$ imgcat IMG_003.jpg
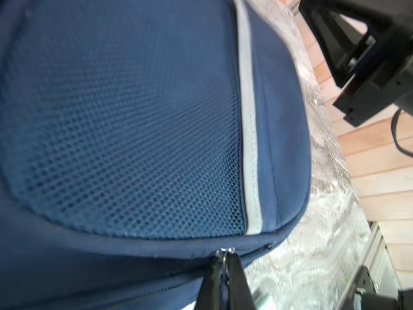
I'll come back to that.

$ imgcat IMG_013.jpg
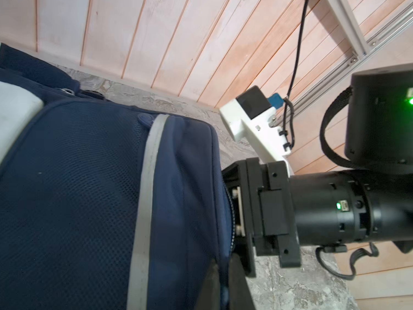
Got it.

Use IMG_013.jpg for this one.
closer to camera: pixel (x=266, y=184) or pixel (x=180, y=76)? Of pixel (x=180, y=76) and pixel (x=266, y=184), the one nearer the lens is pixel (x=266, y=184).
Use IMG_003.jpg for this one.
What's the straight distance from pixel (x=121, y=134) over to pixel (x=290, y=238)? The distance from pixel (x=121, y=134) to pixel (x=290, y=238) is 31 centimeters.
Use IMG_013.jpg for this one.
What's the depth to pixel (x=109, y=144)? The range from the camera to pixel (x=109, y=144) is 14 centimeters.
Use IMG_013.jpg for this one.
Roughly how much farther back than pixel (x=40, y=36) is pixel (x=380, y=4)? The distance from the camera to pixel (x=380, y=4) minus the distance to pixel (x=40, y=36) comes out to 11 centimeters.
